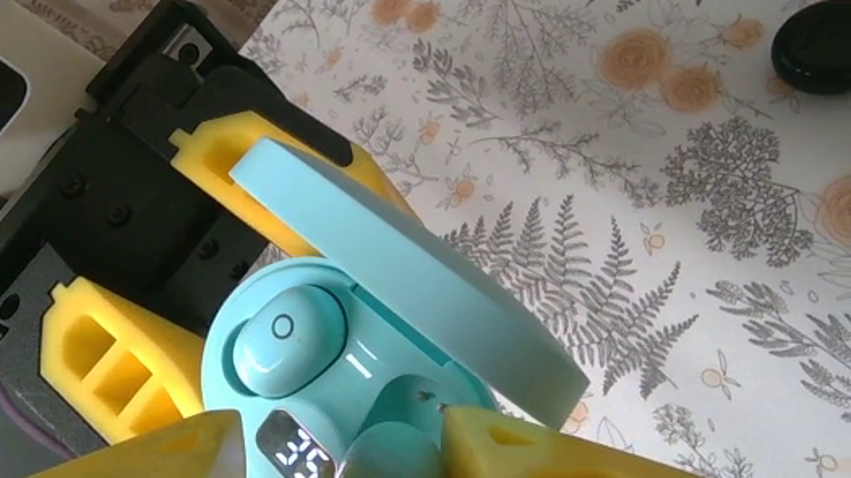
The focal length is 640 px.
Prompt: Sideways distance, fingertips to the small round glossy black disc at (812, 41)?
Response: right by 23.4 cm

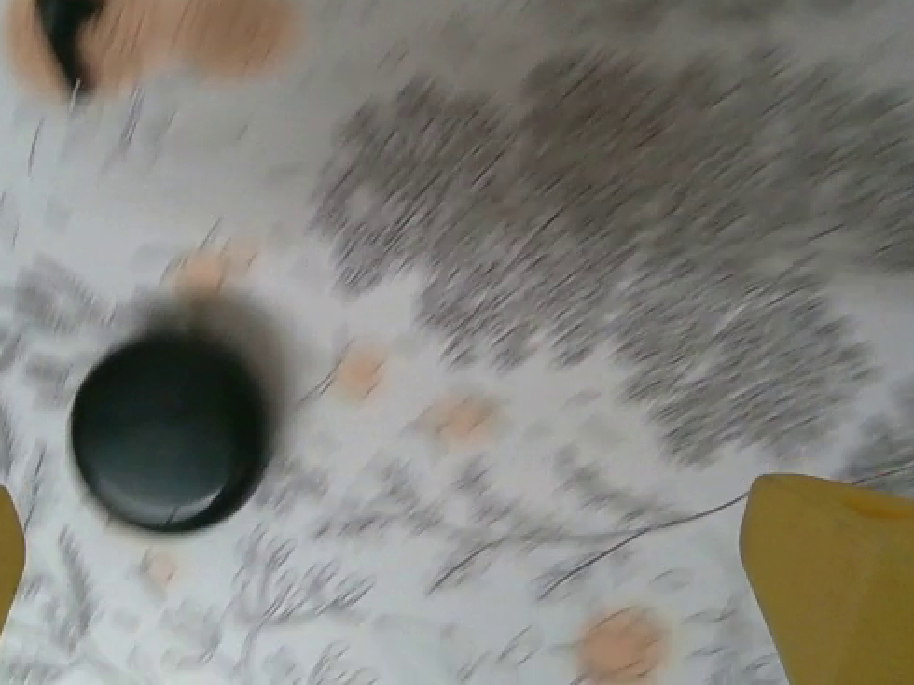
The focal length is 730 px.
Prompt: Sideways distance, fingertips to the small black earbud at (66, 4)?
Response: left by 8.3 cm

